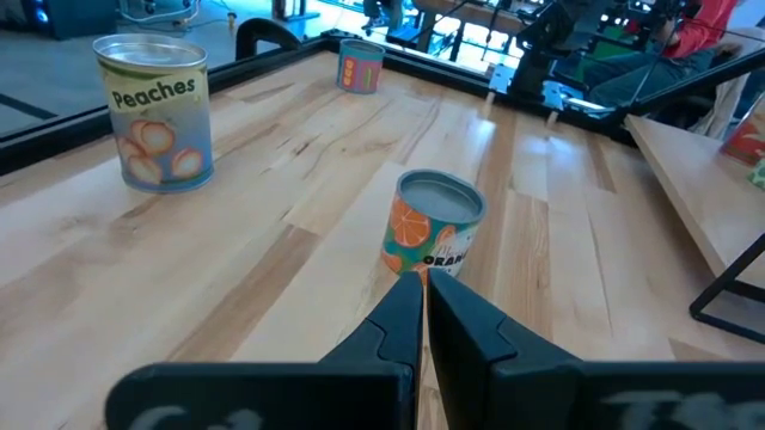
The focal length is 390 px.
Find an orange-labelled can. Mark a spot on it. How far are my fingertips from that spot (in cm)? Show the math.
Where the fingertips would meet: at (422, 286), depth ≈ 11.0 cm
Orange-labelled can: at (433, 233), depth ≈ 25.1 cm
Ahead = object depth − fingertip depth = 25.1 − 11.0 = 14.1 cm
Right of the fingertips ≈ 2.0 cm
Down from the fingertips ≈ -1.0 cm
Straight-line distance = √(ahead² + right² + down²) = √(14.1² + 2.0² + (-1.0)²) = 14.3 cm
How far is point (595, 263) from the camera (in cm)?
34.4
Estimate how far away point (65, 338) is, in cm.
19.5
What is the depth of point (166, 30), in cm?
322.8
